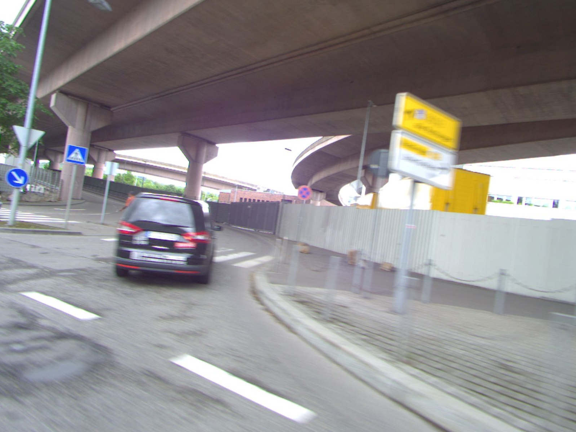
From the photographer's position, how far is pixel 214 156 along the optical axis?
4903cm

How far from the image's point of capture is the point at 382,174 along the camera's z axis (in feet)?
23.7

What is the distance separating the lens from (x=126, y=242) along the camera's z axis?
634cm

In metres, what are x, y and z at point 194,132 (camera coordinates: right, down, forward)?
(-11.42, -9.90, 44.89)

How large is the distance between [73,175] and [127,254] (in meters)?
37.1

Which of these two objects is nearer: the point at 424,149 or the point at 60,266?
the point at 424,149

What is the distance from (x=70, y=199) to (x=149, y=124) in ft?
65.7

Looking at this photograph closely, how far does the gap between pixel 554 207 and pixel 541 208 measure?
27.7 ft

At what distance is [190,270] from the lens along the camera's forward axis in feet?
21.2

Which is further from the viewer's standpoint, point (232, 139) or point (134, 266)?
point (232, 139)

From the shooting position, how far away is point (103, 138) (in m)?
68.8

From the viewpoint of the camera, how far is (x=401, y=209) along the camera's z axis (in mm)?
15404

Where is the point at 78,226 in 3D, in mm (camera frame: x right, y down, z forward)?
(-8835, 428, 15510)

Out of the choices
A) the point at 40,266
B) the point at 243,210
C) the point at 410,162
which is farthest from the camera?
the point at 243,210

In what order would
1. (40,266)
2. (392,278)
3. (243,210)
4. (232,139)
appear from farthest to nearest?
(232,139)
(243,210)
(392,278)
(40,266)

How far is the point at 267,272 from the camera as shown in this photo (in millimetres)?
9919

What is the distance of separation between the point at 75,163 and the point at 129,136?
5077 cm

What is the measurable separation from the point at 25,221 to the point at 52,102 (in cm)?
2798

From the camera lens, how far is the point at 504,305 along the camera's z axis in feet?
28.5

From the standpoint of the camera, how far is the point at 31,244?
31.9 ft

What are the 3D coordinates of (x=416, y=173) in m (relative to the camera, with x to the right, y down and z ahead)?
(2.24, -0.72, 6.09)

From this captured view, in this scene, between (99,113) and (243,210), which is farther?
(99,113)

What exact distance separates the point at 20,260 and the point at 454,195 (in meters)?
14.6
